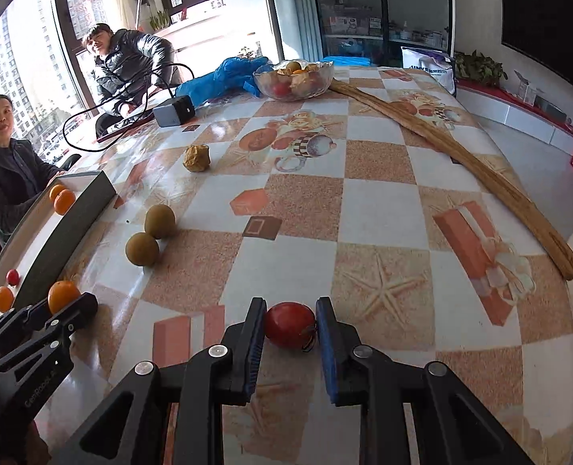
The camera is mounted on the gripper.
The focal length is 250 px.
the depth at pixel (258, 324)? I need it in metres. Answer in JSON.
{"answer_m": 0.094}
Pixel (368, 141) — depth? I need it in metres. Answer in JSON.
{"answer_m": 0.230}
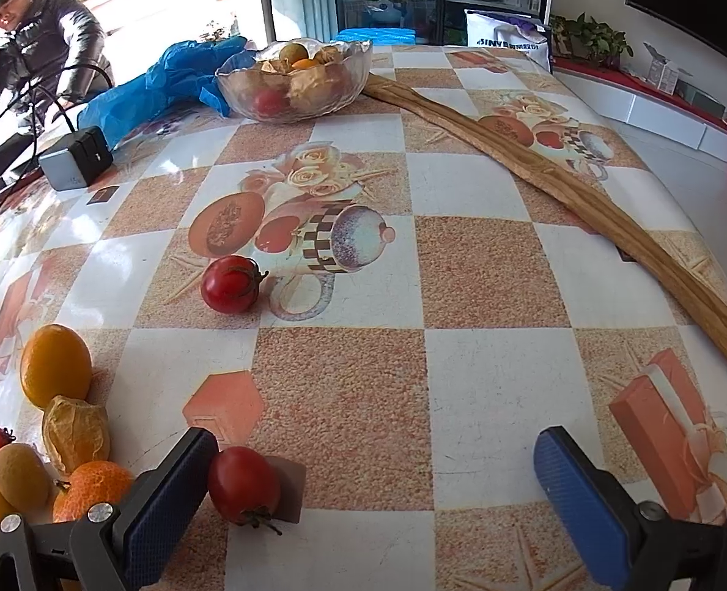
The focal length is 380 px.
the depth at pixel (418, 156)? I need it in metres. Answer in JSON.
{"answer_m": 0.220}
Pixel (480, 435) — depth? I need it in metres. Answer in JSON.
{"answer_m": 0.112}
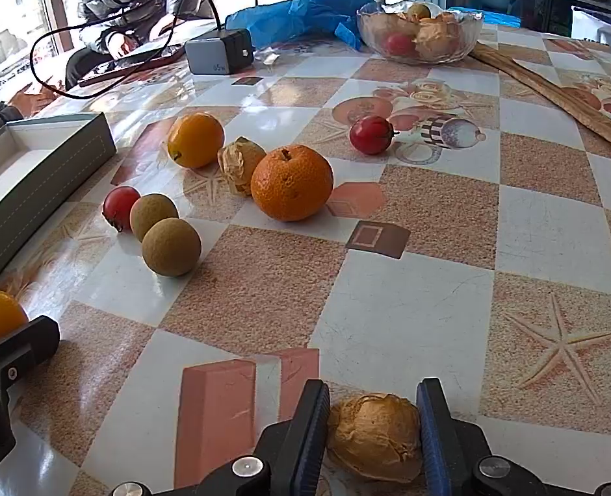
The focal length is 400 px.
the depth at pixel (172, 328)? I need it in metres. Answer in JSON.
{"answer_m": 0.157}
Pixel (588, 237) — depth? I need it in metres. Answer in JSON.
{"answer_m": 0.161}
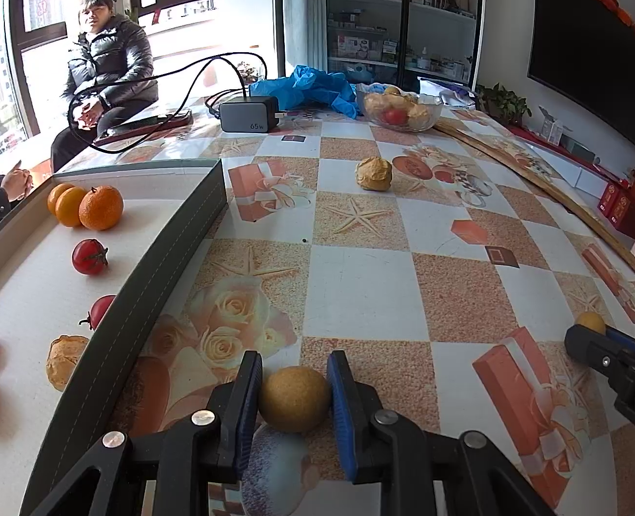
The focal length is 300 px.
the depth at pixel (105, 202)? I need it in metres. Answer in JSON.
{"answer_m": 0.178}
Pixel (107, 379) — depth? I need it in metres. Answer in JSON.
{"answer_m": 0.095}
